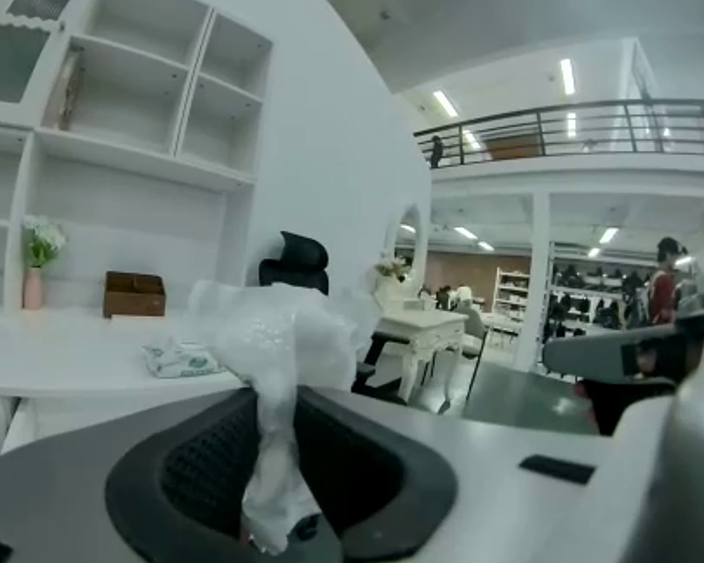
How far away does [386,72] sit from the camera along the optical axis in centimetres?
389.9

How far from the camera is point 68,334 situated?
372 mm

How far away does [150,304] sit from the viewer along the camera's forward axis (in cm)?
63.8

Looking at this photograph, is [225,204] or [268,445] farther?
[225,204]

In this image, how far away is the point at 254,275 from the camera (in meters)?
1.08

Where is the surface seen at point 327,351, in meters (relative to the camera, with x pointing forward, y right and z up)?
(0.114, -0.010, -0.031)

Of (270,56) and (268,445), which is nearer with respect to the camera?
(268,445)

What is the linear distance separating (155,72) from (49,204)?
0.55 metres

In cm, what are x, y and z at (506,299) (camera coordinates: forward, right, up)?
(495.4, 296.0, -35.9)

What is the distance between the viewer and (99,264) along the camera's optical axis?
60.1cm

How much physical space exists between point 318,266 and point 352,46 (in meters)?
1.58

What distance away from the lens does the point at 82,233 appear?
54.2 centimetres

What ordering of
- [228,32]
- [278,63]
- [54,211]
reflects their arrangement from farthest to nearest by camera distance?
[278,63] > [228,32] > [54,211]

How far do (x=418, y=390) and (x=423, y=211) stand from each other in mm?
1632

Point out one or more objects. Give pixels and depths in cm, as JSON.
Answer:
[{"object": "crumpled white tissue-like wad", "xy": [277, 332], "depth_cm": 10.4}]

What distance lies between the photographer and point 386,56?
150.18 inches

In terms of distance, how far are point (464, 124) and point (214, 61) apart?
456.6 cm

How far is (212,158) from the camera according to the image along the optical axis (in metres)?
0.87
